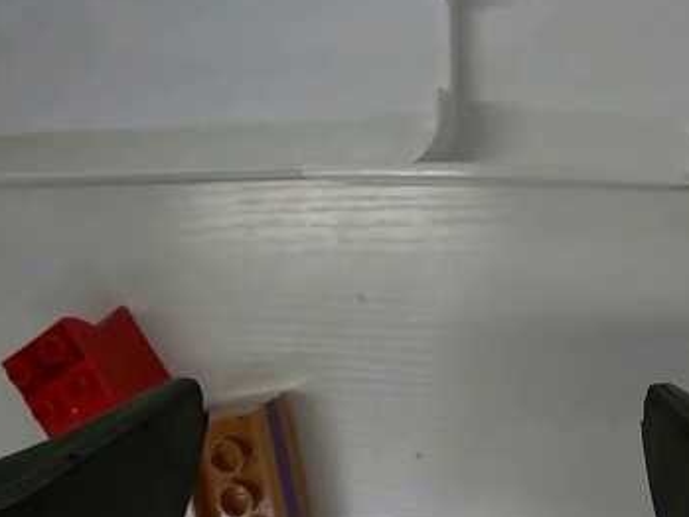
Operator: Figure out whether the surface at (180, 103) or the surface at (601, 77) is nearer the camera.
A. the surface at (180, 103)
B. the surface at (601, 77)
Robot: B.
Operator: Tell me the distance from the camera to the surface at (308, 298).
A. 29.3 cm
B. 101.6 cm
C. 67.2 cm
D. 44.4 cm
Robot: A.
Operator: What distance is the surface at (263, 28) from the camera at?
A. 29.0 cm
B. 54.4 cm
Robot: A.
Operator: In this picture, how far from the camera is the surface at (486, 330)?
A. 27.5 cm
B. 53.5 cm
C. 14.1 cm
D. 104.1 cm
Robot: A.
Operator: Quick one: depth of the surface at (322, 194)?
A. 28.9 cm
B. 106.4 cm
C. 55.5 cm
D. 204.1 cm
Robot: A.
Operator: Is the surface at (437, 448) less than 10 cm from the camera?
A. Yes
B. No
Robot: B.
Operator: Estimate the true distance between the surface at (322, 194) and the surface at (601, 77).
A. 10.7 cm
B. 20.6 cm
Robot: A.
